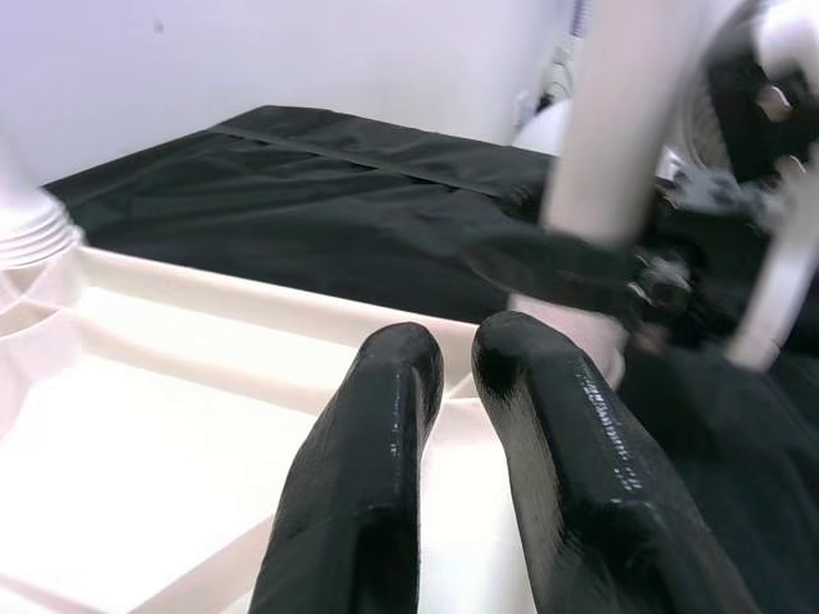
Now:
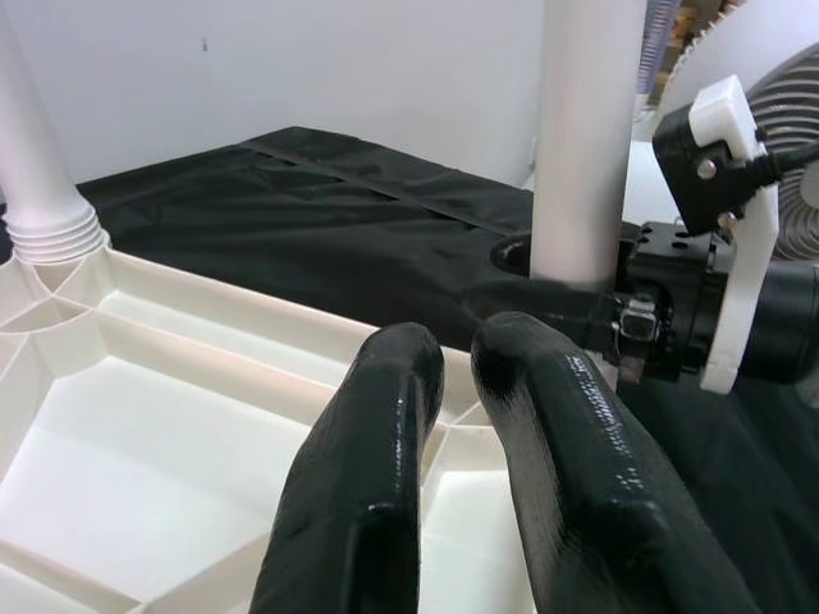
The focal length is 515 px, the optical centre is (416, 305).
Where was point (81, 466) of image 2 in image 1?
[63, 470]
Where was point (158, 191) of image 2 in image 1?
[127, 184]
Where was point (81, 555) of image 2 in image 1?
[67, 561]
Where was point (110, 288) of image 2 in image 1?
[86, 286]
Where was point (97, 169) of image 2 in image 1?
[60, 169]
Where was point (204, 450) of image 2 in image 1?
[189, 442]
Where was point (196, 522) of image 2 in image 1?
[185, 515]
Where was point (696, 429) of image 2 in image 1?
[699, 370]
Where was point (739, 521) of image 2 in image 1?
[749, 459]
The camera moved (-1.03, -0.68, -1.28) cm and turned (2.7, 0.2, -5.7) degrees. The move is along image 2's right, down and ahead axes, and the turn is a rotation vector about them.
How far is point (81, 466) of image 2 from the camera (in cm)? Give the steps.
In image 1: (63, 470)
Lens distortion: small
With the camera's turn undone = (63, 470) rotated by (-2.7, -0.2, 5.7) degrees = (39, 461)
Disparity in x = 39 - 81 = -42 px
Pixels from centre = 39 - 416 = -377 px
Depth = (focal length * move right - pixels from centre * move ahead) / disparity = (515 * (-1.03) - (-377) * (-1.28)) / (-42) = (-530.45 - 482.56) / (-42) = -1013.01 / (-42) = 24.1 cm
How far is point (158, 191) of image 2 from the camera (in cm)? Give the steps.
In image 1: (127, 184)
Lens distortion: small
With the camera's turn undone = (127, 184) rotated by (-2.7, -0.2, 5.7) degrees = (140, 181)
Disparity in x = 140 - 158 = -18 px
Pixels from centre = 140 - 416 = -276 px
Depth = (focal length * move right - pixels from centre * move ahead) / disparity = (515 * (-1.03) - (-276) * (-1.28)) / (-18) = (-530.45 - 353.28) / (-18) = -883.73 / (-18) = 49.1 cm
